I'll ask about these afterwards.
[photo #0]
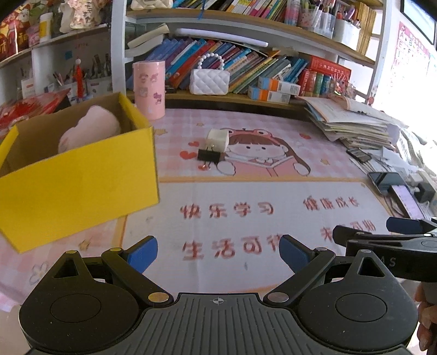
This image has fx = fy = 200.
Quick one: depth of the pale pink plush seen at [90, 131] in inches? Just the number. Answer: 10
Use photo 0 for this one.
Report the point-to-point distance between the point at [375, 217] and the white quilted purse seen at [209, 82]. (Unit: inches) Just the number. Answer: 23
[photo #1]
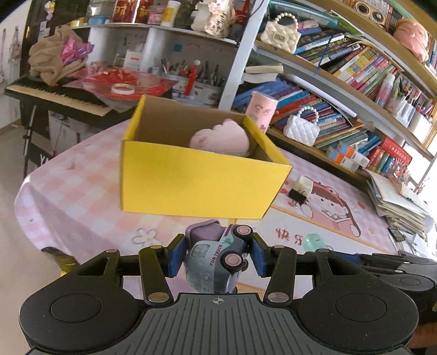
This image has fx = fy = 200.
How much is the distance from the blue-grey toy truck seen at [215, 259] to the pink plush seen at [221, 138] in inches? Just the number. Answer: 11
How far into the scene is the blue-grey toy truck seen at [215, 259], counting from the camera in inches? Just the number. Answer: 5
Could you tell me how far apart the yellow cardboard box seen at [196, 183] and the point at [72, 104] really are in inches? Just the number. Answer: 22
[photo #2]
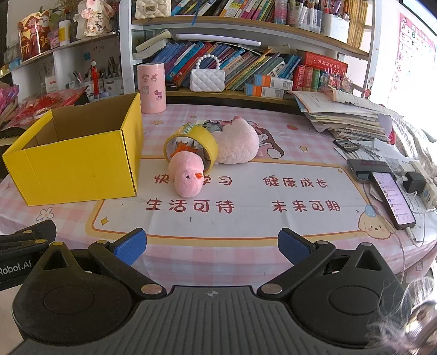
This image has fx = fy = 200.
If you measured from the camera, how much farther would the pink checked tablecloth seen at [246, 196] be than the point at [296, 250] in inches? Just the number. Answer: 9
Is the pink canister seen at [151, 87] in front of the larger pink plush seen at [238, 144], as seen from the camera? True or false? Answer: False.
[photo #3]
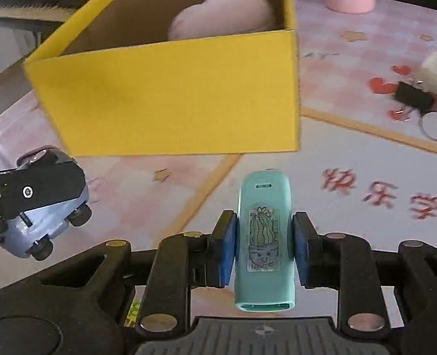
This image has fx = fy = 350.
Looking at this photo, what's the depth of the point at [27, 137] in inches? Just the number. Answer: 16
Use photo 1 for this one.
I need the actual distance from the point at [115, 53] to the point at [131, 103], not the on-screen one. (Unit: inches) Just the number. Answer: 30
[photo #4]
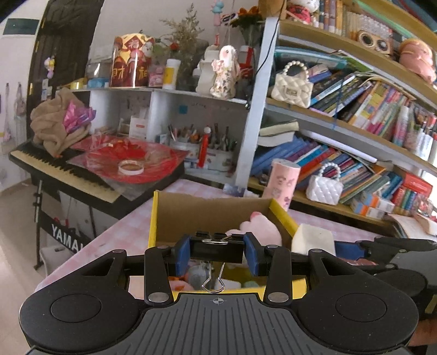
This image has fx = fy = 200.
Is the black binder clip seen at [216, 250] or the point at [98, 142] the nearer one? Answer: black binder clip seen at [216, 250]
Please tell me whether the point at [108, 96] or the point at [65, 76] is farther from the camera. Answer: point at [65, 76]
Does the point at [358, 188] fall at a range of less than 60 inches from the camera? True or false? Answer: True.
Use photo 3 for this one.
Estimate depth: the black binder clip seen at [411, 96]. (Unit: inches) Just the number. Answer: 12
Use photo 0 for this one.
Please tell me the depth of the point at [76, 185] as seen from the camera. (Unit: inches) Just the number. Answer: 7
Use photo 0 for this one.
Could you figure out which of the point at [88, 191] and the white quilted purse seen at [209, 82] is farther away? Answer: white quilted purse seen at [209, 82]
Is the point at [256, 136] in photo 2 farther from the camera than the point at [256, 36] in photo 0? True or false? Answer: False.
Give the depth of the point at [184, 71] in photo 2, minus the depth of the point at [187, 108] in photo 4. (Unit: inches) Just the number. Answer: -10
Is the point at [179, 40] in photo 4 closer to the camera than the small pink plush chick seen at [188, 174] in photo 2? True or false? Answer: False.
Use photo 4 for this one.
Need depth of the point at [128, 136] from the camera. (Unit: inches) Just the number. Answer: 32
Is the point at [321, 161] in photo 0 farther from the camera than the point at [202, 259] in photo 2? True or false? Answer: True.
